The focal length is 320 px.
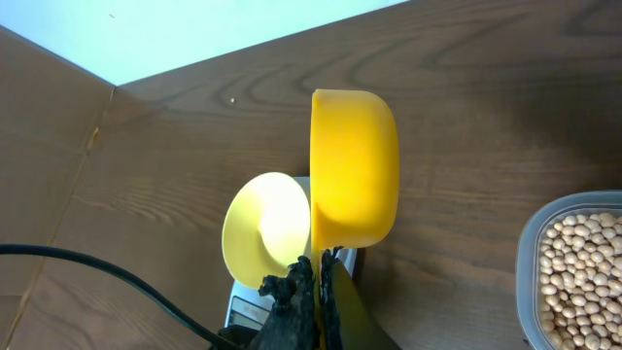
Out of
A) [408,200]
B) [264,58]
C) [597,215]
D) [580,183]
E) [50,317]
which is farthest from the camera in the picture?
[50,317]

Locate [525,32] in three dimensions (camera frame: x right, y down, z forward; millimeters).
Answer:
(224, -145, 321)

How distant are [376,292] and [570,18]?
327 millimetres

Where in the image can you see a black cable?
(116,270)

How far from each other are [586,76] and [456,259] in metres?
0.201

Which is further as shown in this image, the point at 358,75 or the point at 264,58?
the point at 264,58

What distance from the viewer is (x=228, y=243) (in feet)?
1.143

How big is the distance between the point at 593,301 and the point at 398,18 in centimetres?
36.5

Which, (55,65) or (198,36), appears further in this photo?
(55,65)

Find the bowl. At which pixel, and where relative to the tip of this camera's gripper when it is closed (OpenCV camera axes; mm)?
[264,228], offset (-50, 30, 271)

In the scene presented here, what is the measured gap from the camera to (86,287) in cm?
64.0

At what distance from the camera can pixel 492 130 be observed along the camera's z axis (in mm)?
308

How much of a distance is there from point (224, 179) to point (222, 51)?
11.25 inches

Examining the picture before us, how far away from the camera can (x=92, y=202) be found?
0.758m

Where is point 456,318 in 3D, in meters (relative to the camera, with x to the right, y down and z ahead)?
(0.130, 0.127, 0.275)

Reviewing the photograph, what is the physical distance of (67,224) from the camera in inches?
31.57

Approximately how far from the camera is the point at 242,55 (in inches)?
23.61

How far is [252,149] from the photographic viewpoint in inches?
19.53

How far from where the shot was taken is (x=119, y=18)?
0.605 metres

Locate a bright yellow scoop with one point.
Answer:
(354, 170)

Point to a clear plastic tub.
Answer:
(530,254)

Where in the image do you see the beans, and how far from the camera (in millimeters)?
(578,267), 203 millimeters
